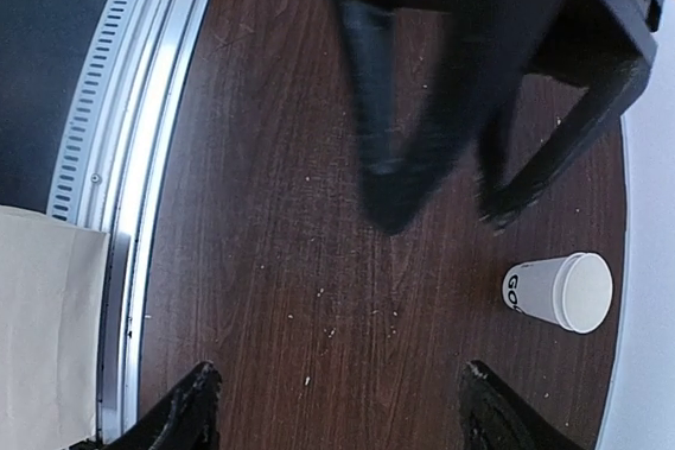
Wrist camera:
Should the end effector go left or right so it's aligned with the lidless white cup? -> right
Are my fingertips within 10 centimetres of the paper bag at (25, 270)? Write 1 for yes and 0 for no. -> 0
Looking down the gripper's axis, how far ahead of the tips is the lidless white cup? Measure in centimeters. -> 21.7
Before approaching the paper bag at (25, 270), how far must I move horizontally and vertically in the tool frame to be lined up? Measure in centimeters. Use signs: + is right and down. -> [-23.3, 7.5]
